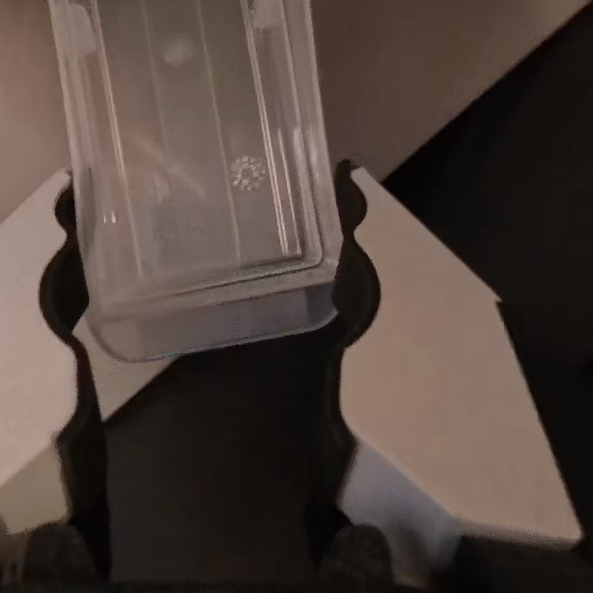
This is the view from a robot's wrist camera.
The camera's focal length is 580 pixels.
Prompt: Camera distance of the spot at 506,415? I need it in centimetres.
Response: About 7.9 centimetres.

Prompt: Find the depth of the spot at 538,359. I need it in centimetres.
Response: About 8.8 centimetres.

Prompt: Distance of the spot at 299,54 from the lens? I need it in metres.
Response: About 0.132 metres.

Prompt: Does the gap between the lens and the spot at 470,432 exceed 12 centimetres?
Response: No.

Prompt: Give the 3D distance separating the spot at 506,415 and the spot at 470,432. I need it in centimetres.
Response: About 0.6 centimetres.

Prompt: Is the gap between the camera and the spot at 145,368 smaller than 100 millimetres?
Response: No.

